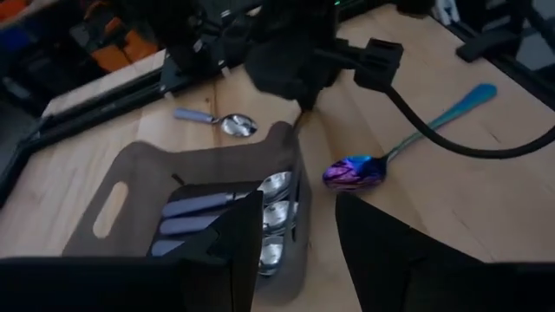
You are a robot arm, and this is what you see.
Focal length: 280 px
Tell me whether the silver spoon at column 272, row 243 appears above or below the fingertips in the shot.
In the shot, the silver spoon at column 272, row 243 is below the fingertips.

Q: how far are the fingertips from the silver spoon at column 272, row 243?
Looks like 139 mm.

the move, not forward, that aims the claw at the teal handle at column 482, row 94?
196 mm right and 21 mm up in the gripper's frame.

